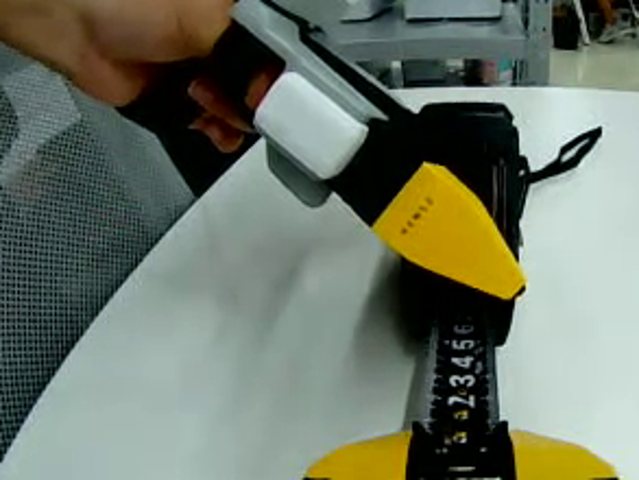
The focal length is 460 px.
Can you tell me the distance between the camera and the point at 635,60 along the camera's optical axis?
2.992 metres

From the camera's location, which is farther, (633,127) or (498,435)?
(633,127)

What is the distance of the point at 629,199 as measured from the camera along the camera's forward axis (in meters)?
0.245

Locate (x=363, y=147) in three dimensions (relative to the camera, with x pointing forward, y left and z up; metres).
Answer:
(0.156, -0.014, 0.032)

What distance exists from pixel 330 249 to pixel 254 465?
0.136m

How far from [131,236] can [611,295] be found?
31.6 cm

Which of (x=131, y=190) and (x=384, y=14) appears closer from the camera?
(x=131, y=190)

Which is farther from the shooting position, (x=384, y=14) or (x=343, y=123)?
(x=384, y=14)

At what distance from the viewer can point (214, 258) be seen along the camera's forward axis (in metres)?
0.283

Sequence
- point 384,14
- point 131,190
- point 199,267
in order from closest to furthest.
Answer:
point 199,267 → point 131,190 → point 384,14

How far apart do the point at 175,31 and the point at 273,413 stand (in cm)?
15.2

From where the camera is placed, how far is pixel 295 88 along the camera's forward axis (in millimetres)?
154

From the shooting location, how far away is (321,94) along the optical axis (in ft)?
0.510

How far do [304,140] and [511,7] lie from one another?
4.084 feet

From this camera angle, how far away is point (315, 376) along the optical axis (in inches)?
7.61

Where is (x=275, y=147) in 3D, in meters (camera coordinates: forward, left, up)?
(0.167, 0.017, 0.033)

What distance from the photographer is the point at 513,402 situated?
15.8 cm

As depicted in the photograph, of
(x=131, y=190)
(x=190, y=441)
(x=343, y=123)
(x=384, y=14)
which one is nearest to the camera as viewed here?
(x=343, y=123)

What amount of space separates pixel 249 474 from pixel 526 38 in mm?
926

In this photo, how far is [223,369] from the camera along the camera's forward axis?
0.679 ft

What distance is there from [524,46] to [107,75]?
0.867 meters

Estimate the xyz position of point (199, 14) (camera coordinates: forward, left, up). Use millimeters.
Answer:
(157, 51, 82)

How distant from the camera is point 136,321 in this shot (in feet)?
0.813
